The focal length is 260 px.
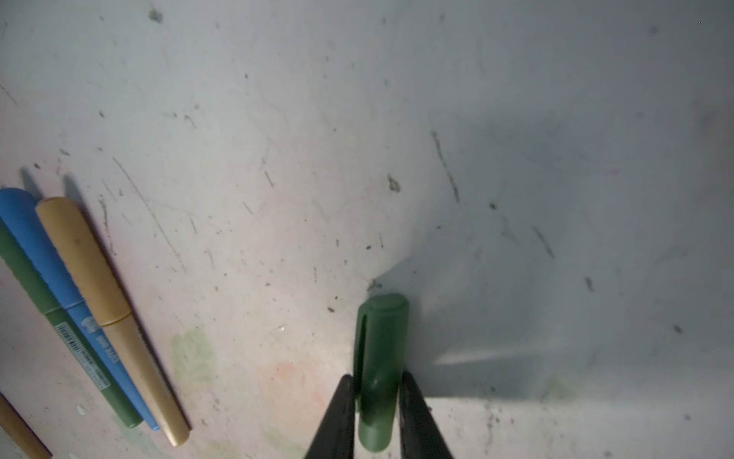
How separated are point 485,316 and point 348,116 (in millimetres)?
68

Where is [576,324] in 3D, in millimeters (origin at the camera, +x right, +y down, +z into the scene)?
(57, 22, 71)

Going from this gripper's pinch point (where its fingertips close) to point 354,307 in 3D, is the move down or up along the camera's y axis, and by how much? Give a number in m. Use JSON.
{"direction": "up", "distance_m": 0.028}

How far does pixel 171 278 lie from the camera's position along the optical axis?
120 millimetres

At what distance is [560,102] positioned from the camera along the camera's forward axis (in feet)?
0.19

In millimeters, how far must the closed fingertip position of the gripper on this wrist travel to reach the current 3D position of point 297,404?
47

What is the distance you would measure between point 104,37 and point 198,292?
0.09 meters

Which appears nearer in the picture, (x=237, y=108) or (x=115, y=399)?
(x=237, y=108)

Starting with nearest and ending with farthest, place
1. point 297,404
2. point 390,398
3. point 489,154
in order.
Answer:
point 489,154
point 390,398
point 297,404

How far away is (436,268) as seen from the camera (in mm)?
78

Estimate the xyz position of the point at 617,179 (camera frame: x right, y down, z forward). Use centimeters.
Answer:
(5.6, -1.2, 5.9)

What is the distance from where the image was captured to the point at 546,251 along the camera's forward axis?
2.66 inches

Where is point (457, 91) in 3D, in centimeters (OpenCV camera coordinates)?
(2.1, -3.3, 6.3)

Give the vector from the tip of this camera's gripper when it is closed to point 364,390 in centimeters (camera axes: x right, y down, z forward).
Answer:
(-0.3, -0.2, -0.7)

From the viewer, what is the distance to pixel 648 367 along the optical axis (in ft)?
0.23

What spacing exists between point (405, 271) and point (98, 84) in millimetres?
133

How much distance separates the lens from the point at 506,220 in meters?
0.07

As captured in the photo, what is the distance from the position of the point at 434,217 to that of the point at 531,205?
24 millimetres

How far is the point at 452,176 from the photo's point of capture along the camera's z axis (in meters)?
0.07

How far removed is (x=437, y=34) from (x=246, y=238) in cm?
8.6

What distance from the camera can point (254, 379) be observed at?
4.86 inches

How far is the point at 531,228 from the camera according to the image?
0.07 metres

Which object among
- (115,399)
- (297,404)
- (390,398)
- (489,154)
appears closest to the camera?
(489,154)

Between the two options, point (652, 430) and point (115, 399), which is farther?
point (115, 399)

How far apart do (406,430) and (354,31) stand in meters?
0.10

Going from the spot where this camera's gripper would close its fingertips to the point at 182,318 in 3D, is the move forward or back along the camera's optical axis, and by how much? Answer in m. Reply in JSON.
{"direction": "forward", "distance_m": 0.031}

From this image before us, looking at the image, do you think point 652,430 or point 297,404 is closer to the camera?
point 652,430
